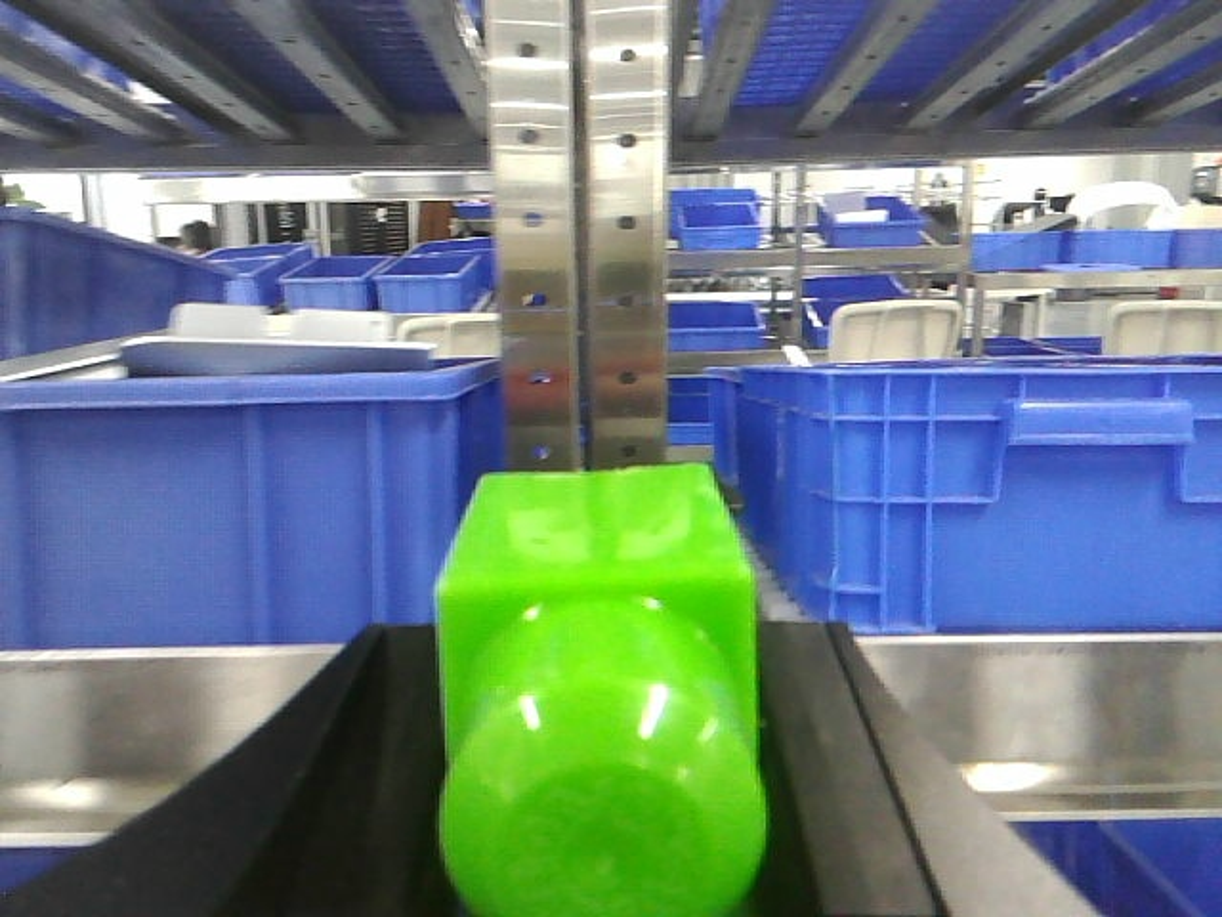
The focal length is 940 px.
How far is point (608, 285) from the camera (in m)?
0.612
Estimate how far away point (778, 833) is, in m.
0.083
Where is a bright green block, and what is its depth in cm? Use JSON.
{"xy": [592, 554], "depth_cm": 9.5}
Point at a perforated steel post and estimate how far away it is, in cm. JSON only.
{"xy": [573, 230], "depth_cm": 60.2}
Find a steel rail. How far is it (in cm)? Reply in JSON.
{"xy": [115, 726], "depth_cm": 50.2}
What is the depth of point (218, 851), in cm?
6.9
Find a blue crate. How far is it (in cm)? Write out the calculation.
Location: (230, 507)
Opposite edges: (243, 378), (255, 642)
Apparent size = √((255 − 243)² + (642 − 378)²) = 264 px
Physical size ≈ 14.4 cm
Distance from the camera = focal length × physical size / apparent size = 940 × 14.4 / 264 = 51.3 cm
